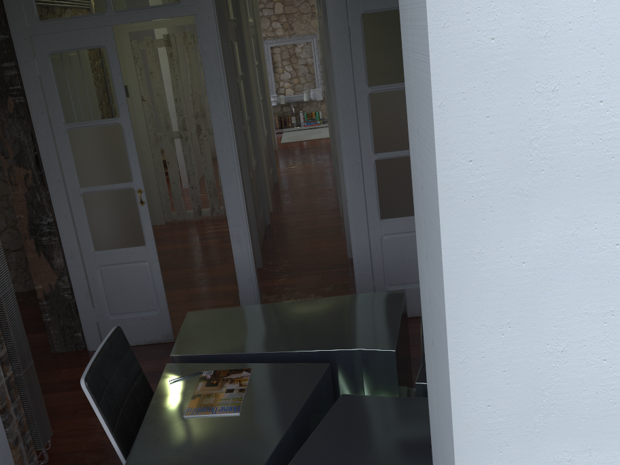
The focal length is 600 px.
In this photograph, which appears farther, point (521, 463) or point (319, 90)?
point (319, 90)

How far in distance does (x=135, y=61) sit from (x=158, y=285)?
326cm

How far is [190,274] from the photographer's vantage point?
546cm

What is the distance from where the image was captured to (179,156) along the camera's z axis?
27.3ft

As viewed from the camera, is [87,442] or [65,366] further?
[65,366]

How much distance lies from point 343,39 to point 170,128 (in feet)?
11.6

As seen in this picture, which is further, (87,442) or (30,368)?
(87,442)

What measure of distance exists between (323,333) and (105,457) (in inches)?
54.8

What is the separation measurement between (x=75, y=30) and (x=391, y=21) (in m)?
1.94

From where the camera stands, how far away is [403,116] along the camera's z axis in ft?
12.4

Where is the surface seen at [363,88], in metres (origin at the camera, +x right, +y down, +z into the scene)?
(0.33, -0.90, 3.71)

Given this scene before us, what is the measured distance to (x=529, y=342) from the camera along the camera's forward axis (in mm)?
1047

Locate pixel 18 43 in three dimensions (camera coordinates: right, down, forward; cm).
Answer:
(-180, -116, 360)

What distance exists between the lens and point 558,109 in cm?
91

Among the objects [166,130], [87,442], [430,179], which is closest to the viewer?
[430,179]

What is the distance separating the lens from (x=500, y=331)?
1041 mm

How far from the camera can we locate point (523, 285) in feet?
3.32

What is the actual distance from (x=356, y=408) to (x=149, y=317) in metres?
2.34

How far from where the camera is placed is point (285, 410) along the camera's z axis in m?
2.33

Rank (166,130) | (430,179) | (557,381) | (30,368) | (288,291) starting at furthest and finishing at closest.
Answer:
(166,130) > (288,291) > (30,368) > (557,381) > (430,179)

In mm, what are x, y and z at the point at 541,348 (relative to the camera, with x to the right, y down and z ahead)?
(394, 196, 1052)

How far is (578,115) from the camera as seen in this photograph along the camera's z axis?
917 mm

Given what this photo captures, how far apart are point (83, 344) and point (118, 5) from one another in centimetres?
236
